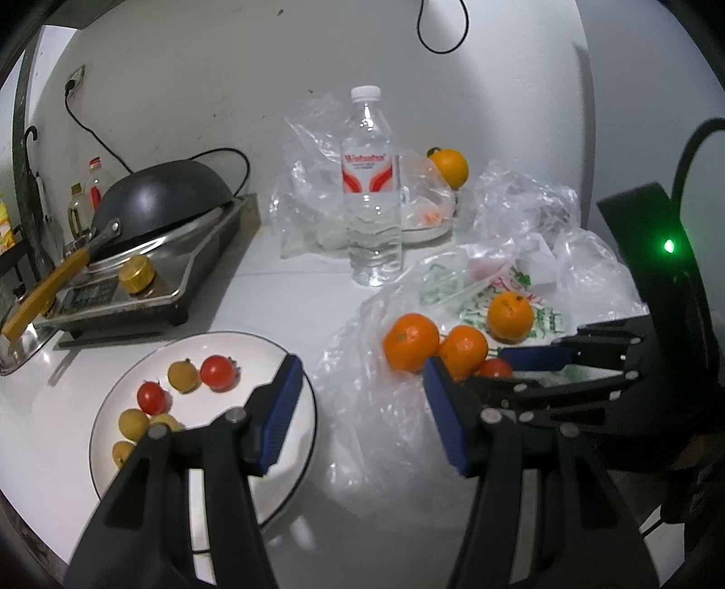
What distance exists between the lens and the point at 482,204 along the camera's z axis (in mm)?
275

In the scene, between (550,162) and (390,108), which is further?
(550,162)

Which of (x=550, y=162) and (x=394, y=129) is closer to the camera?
(x=394, y=129)

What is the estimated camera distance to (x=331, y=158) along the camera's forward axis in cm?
30.8

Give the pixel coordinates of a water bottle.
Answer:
(373, 204)

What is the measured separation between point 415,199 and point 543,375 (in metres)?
0.31

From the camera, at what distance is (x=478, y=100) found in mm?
523

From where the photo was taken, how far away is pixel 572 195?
24.0 cm

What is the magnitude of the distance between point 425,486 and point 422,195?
38.4 cm

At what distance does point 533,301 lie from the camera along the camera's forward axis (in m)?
0.25

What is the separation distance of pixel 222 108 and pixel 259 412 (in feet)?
2.18

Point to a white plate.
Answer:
(290,476)

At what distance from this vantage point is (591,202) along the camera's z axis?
47.6cm

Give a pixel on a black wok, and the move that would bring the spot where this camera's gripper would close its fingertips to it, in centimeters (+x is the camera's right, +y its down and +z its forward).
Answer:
(159, 200), offset (-29.8, -17.3, 18.6)

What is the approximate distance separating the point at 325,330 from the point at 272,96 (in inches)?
21.40

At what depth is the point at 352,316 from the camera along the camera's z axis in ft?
0.91

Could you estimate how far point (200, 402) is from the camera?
0.577ft

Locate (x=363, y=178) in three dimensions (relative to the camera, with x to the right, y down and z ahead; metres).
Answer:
(0.003, -0.116, 0.265)

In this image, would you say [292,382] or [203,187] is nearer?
[292,382]

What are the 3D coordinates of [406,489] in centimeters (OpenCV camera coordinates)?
(2.5, 10.5, 12.0)
